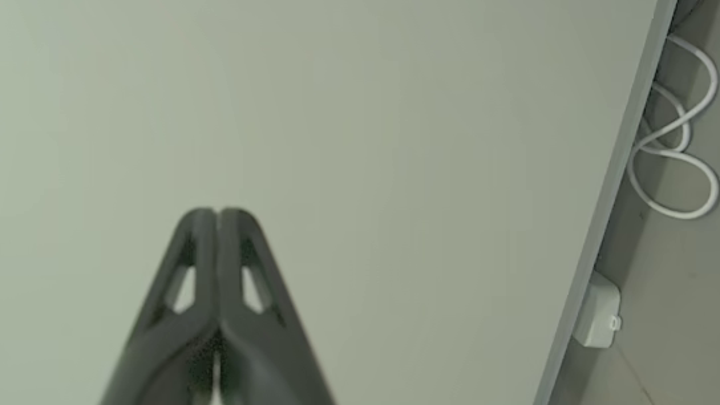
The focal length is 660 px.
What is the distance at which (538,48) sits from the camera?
740 millimetres

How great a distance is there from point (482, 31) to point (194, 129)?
0.33 metres

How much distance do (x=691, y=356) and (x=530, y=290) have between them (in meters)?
0.19

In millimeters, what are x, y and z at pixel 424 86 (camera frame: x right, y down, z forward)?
(69, -128, 740)

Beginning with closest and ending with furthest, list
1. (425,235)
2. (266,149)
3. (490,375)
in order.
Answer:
(266,149), (425,235), (490,375)

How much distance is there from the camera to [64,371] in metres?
0.86

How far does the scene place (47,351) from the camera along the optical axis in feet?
2.75

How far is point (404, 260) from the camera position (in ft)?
2.79

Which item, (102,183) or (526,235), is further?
(526,235)

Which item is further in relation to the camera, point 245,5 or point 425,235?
point 425,235

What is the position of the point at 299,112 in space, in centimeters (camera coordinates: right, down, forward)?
(-6.7, -10.2, 72.9)

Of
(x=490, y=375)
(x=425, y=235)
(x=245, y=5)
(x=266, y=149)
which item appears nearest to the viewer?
(x=245, y=5)

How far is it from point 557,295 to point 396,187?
28.1 cm

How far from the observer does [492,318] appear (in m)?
0.92

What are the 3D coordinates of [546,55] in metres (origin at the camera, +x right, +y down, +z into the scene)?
(0.197, -0.159, 0.746)

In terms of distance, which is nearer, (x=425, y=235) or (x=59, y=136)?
(x=59, y=136)

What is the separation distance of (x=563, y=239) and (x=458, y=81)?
0.859ft

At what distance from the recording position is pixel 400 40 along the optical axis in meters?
0.71

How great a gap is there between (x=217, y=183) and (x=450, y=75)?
28.9 cm

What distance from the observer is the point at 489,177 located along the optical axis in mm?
809

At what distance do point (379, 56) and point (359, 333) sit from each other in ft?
1.26

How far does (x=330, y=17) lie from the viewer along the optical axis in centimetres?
68.4

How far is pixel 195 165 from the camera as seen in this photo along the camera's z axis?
73.9 centimetres
